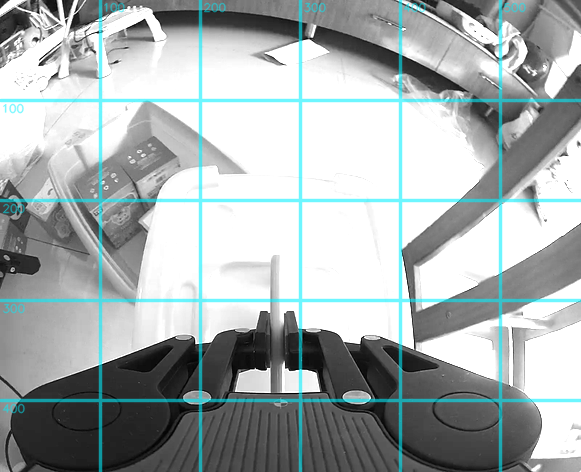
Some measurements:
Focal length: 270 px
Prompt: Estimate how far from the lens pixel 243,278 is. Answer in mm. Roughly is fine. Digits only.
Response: 155

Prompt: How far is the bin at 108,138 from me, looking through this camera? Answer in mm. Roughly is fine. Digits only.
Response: 320

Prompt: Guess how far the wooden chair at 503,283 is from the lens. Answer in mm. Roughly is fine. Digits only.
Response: 215

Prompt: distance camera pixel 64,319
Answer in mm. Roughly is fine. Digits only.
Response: 325

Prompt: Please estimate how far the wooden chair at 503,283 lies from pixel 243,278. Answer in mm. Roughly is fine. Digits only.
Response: 272

